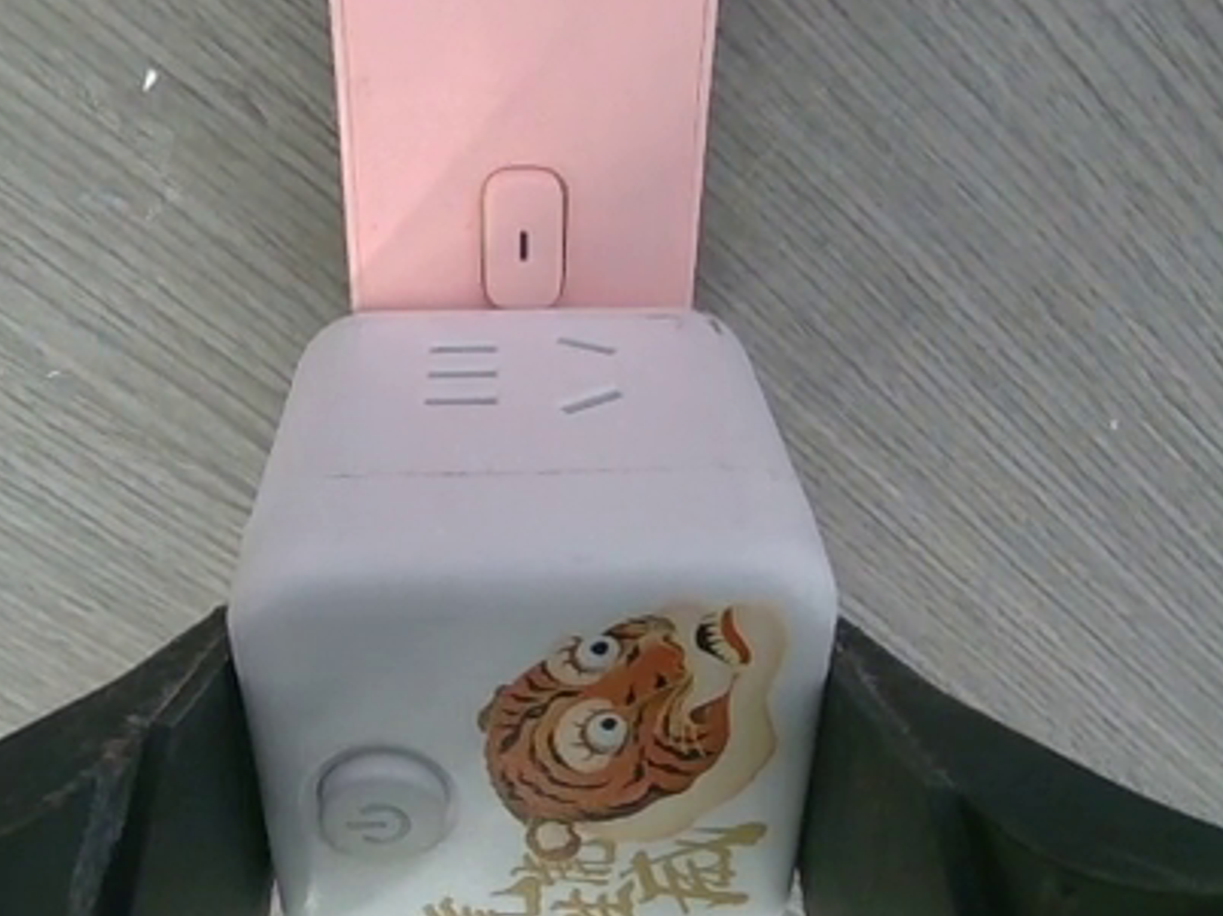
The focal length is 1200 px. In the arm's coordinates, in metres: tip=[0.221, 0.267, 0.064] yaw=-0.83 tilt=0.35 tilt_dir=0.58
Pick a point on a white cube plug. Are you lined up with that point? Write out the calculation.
White cube plug: at (533, 664)
Where the gripper would land: (542, 620)
Error right in the picture ≈ -0.002 m
Error up in the picture ≈ 0.020 m (measured parallel to the ground, though from here the point appears below the landing spot)
Picture right, in the arm's axes = (cos(yaw), sin(yaw)) = (cos(-0.83), sin(-0.83)) = (0.675, -0.738)
Picture up, in the arm's axes = (-sin(yaw), cos(yaw)) = (0.738, 0.675)
Move = error right · picture right + error up · picture up = -0.002 · (0.675, -0.738) + 0.020 · (0.738, 0.675) = (0.013, 0.015) m
Target = tip + move = (0.221, 0.267) + (0.013, 0.015) = (0.234, 0.282) m
Distance to move = √(0.013² + 0.015²) = 0.01985 m
Lined up (within 0.02 m)? 0.01985 < 0.02, so yes
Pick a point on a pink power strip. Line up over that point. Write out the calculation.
Pink power strip: at (524, 95)
Where the gripper would land: (542, 620)
Error right in the picture ≈ -0.001 m
Error up in the picture ≈ 0.060 m
Picture right, in the arm's axes = (cos(yaw), sin(yaw)) = (cos(-0.83), sin(-0.83)) = (0.675, -0.738)
Picture up, in the arm's axes = (-sin(yaw), cos(yaw)) = (0.738, 0.675)
Move = error right · picture right + error up · picture up = -0.001 · (0.675, -0.738) + 0.060 · (0.738, 0.675) = (0.044, 0.041) m
Target = tip + move = (0.221, 0.267) + (0.044, 0.041) = (0.265, 0.308) m
Distance to move = √(0.044² + 0.041²) = 0.060 m
Lined up before moving (within 0.02 m)? 0.060 ≥ 0.02, so no
